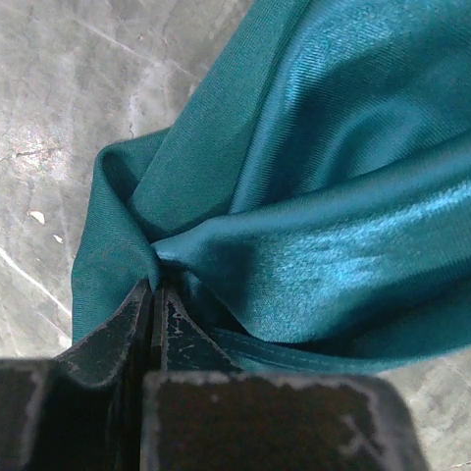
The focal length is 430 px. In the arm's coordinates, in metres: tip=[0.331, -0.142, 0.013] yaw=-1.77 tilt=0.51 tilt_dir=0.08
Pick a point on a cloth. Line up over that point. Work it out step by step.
Cloth: pixel (353, 201)
Spot straight below the gripper: (160, 279)
Error right in the picture ~ 0.054 m
Error up in the picture ~ 0.042 m
Picture right, in the arm's axes = (cos(yaw), sin(yaw)) = (cos(-1.77), sin(-1.77)) = (-0.198, -0.980)
Picture up, in the arm's axes = (-sin(yaw), cos(yaw)) = (0.980, -0.198)
Move = error right * picture right + error up * picture up = 0.054 * (-0.198, -0.980) + 0.042 * (0.980, -0.198) = (0.030, -0.061) m
New position = tip + move = (0.331, -0.142) + (0.030, -0.061) = (0.361, -0.203) m
Length of the move = sqrt(0.030**2 + (-0.061)**2) = 0.068 m
Lined up already (within 0.02 m)? 0.068 >= 0.02, so no
